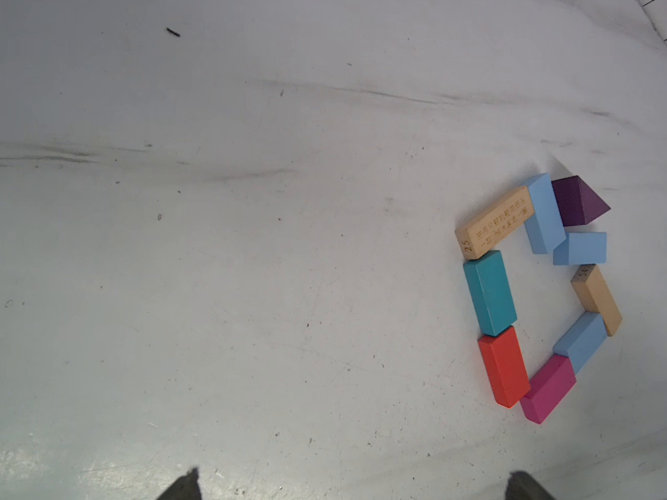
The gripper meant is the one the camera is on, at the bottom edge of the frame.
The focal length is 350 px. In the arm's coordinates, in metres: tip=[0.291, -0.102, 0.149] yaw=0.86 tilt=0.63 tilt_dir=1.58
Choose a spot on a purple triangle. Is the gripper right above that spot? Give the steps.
Purple triangle: at (578, 200)
Spot straight below the gripper: (231, 362)
Error right in the picture ~ 0.289 m
Error up in the picture ~ 0.104 m
Picture right, in the arm's axes = (cos(yaw), sin(yaw)) = (cos(0.86), sin(0.86)) = (0.652, 0.758)
Picture up, in the arm's axes = (-sin(yaw), cos(yaw)) = (-0.758, 0.652)
Move = error right * picture right + error up * picture up = 0.289 * (0.652, 0.758) + 0.104 * (-0.758, 0.652) = (0.110, 0.287) m
New position = tip + move = (0.291, -0.102) + (0.110, 0.287) = (0.401, 0.185) m
Distance to move = sqrt(0.110**2 + 0.287**2) = 0.307 m
Lined up (within 0.02 m)? 0.307 >= 0.02, so no
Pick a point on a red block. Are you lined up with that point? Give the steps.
Red block: at (502, 366)
Spot straight below the gripper: (231, 362)
Error right in the picture ~ 0.216 m
Error up in the picture ~ -0.028 m
Picture right, in the arm's axes = (cos(yaw), sin(yaw)) = (cos(0.86), sin(0.86)) = (0.652, 0.758)
Picture up, in the arm's axes = (-sin(yaw), cos(yaw)) = (-0.758, 0.652)
Move = error right * picture right + error up * picture up = 0.216 * (0.652, 0.758) + (-0.028) * (-0.758, 0.652) = (0.162, 0.145) m
New position = tip + move = (0.291, -0.102) + (0.162, 0.145) = (0.453, 0.043) m
Distance to move = sqrt(0.162**2 + 0.145**2) = 0.217 m
Lined up (within 0.02 m)? 0.217 >= 0.02, so no
